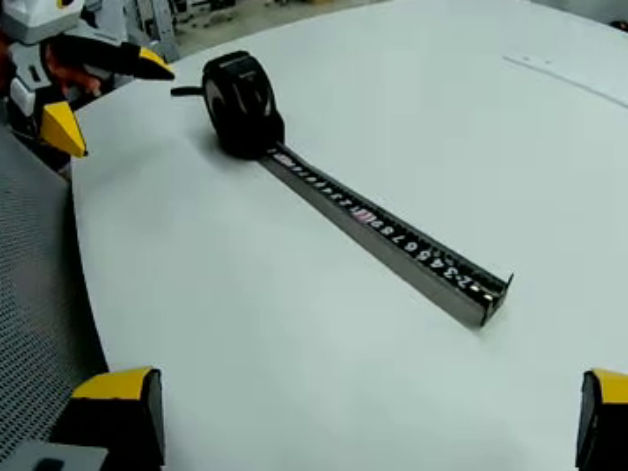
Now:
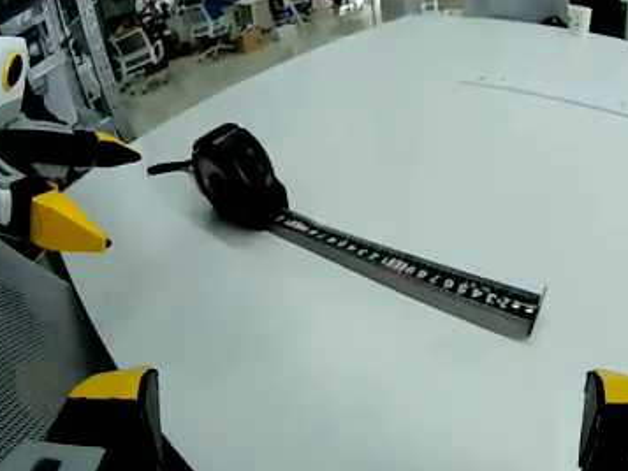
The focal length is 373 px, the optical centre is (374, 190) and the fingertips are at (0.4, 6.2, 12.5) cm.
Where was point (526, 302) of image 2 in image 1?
[488, 287]
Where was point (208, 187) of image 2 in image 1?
[212, 111]
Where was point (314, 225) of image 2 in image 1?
[300, 162]
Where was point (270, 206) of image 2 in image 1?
[266, 138]
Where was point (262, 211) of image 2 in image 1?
[258, 142]
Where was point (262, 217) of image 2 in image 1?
[257, 147]
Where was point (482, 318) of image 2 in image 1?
[436, 294]
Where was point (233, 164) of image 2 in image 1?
[233, 89]
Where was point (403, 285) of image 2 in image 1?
[368, 240]
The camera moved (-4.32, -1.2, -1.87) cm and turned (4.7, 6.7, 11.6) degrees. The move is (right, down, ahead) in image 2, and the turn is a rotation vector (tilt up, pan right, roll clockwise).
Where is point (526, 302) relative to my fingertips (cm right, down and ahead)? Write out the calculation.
In image 1: (488, 287)
Lens distortion: too large to triangulate
Depth by eye: about 20.7 cm
Right of the camera: about 9.3 cm
Down from the camera: about 6.9 cm
From the fingertips = (right, down, depth) - fingertips = (9.3, 6.9, 20.7) - (0.4, 6.2, 12.5) = (8.9, 0.7, 8.2) cm
Is that point where the fingertips would close? no
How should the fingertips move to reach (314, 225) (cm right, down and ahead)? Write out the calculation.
In image 1: (300, 162)
Lens distortion: small
Corrected for the turn = (300, 162) rotated by (-4.7, -6.7, -11.6) degrees = (253, 212)
Disparity in x = 253 - 314 = -61 px
Pixels from centre = 253 - 374 = -121 px
Depth = (focal length * move right - pixels from centre * move ahead) / disparity = (373 * (-4.32) - (-121) * (-1.87)) / (-61) = (-1611.36 - 226.27) / (-61) = -1837.63 / (-61) = 30.1 cm
Right of the camera = (x - centre x) * depth / focal length = (314 - 374) * 30.1 / 373 = -4.8 cm
Down from the camera = (y - centre y) * depth / focal length = (225 - 190) * 30.1 / 373 = 2.8 cm
From the fingertips = (right, down, depth) - fingertips = (-4.8, 2.8, 30.1) - (0.4, 6.2, 12.5) = (-5.2, -3.4, 17.6) cm
Is that point where the fingertips would close? no
